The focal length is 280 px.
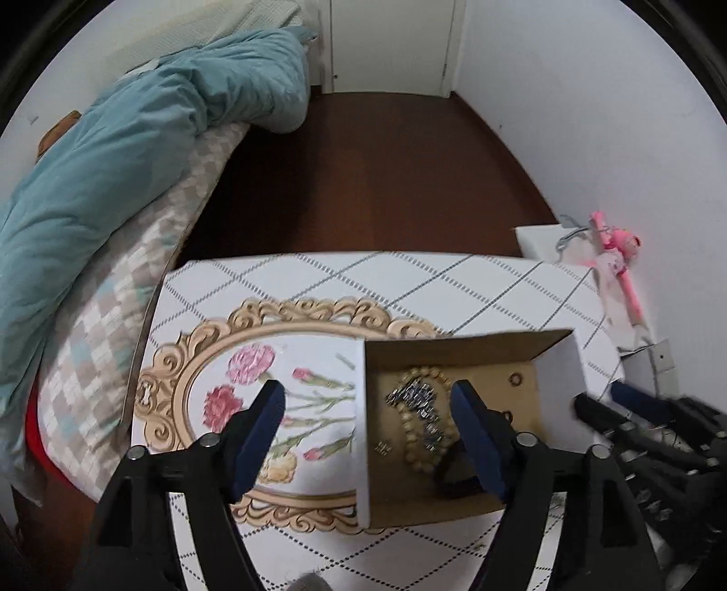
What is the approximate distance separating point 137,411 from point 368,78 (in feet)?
6.990

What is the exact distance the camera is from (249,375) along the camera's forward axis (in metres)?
0.230

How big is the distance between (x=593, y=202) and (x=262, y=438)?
1.056m

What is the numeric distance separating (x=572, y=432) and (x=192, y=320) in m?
0.371

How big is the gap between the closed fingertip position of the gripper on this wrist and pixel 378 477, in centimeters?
11.7

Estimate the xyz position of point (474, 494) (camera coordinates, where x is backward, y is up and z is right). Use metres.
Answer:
(-0.172, -0.147, 0.086)

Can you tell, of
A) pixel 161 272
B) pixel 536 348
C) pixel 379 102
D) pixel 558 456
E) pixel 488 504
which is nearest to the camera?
pixel 558 456

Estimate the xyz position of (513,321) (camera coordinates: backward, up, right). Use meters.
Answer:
(-0.261, -0.013, 0.154)

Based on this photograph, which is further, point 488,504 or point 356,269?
point 356,269

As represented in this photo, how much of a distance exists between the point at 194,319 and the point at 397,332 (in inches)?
8.19

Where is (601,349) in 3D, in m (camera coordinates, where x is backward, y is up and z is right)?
(-0.245, -0.049, 0.286)

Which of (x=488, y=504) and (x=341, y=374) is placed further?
(x=341, y=374)

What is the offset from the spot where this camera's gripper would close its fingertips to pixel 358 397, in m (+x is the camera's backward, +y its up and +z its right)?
(-0.027, -0.017, -0.004)

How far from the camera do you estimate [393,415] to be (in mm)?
216

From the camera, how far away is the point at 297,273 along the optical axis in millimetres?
279

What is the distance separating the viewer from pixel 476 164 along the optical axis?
1122 mm

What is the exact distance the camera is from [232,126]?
1.656 feet

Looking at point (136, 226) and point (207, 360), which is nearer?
point (207, 360)

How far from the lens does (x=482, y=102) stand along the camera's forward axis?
120.9 centimetres

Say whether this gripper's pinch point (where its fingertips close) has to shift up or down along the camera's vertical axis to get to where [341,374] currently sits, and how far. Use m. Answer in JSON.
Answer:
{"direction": "down", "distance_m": 0.021}

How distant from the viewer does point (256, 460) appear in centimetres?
7.6

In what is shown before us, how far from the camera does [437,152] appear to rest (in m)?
1.145

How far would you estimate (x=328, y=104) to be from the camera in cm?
140.4

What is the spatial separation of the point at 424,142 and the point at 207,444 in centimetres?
145.8

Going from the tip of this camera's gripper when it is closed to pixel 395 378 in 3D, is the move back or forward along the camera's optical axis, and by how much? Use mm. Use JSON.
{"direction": "forward", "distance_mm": 99}

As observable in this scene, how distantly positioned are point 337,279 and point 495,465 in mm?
231

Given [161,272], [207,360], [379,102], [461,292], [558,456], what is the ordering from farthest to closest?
[379,102] > [161,272] > [461,292] > [207,360] > [558,456]
